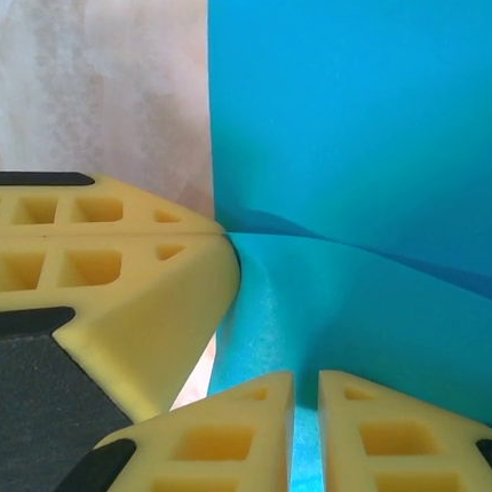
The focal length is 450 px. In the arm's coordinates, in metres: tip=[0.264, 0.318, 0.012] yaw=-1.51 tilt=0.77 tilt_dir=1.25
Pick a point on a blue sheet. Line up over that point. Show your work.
Blue sheet: pixel (441, 117)
Going straight down, the gripper lands at: (313, 389)
Gap right in the picture ≈ 0.025 m
Gap up in the picture ≈ 0.056 m
Picture right, in the arm's axes = (cos(yaw), sin(yaw)) = (cos(-1.51), sin(-1.51)) = (0.061, -0.998)
Picture up, in the arm's axes = (-sin(yaw), cos(yaw)) = (0.998, 0.061)
Move = gap right × picture right + gap up × picture up = 0.025 × (0.061, -0.998) + 0.056 × (0.998, 0.061) = (0.057, -0.022) m
Goal = tip + move = (0.264, 0.318) + (0.057, -0.022) = (0.321, 0.296) m
Distance to move = √(0.057² + (-0.022)²) = 0.061 m
Lined up to begin with (within 0.02 m)? 0.061 ≥ 0.02, so no
